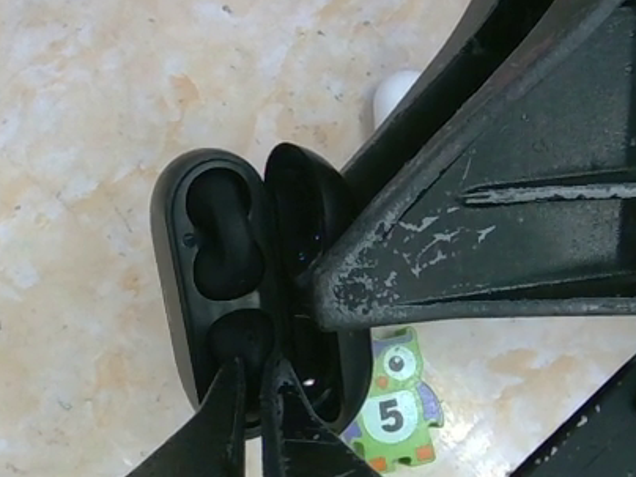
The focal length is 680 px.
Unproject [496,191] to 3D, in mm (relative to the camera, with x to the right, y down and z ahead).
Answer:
(33, -9, 133)

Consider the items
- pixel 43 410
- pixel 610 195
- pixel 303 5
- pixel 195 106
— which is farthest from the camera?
pixel 303 5

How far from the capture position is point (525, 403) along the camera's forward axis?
0.380 metres

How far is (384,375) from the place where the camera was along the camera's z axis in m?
0.349

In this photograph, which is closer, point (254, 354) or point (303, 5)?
point (254, 354)

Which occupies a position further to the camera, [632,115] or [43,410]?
[43,410]

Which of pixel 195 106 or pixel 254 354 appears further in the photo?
pixel 195 106

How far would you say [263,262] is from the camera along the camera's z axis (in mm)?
145

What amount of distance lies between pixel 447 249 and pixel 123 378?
0.251m

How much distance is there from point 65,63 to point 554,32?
31.5 cm

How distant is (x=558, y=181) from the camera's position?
0.444ft

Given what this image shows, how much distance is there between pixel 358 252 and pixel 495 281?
30 mm

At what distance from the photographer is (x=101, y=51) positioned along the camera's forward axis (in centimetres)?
38.3

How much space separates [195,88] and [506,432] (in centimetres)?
25.7

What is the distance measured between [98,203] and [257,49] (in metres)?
0.129

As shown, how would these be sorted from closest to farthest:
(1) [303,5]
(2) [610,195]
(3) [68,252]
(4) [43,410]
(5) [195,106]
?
(2) [610,195]
(4) [43,410]
(3) [68,252]
(5) [195,106]
(1) [303,5]

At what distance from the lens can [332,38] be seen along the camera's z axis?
0.413 metres

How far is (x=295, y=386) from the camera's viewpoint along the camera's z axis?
124 mm

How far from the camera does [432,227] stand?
0.438ft

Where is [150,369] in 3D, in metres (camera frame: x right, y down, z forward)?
(-0.088, 0.068, 0.345)

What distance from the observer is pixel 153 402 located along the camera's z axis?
341 millimetres

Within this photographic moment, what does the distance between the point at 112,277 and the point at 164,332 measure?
0.040 metres

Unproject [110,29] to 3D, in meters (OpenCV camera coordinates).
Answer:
(-0.119, -0.119, 0.387)
